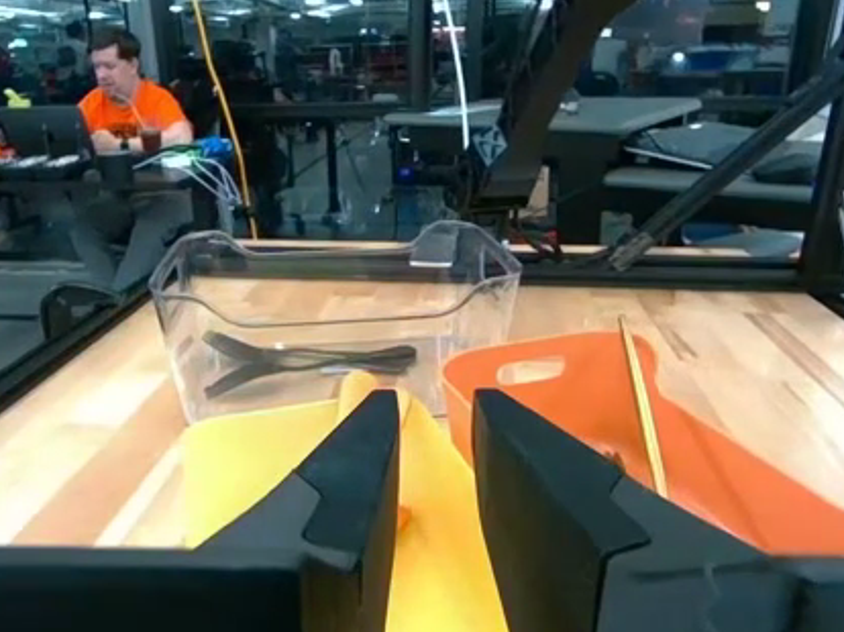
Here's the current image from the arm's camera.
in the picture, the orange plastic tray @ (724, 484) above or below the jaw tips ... below
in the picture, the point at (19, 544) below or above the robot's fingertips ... below
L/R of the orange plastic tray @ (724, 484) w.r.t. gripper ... right
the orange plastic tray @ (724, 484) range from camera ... 348mm
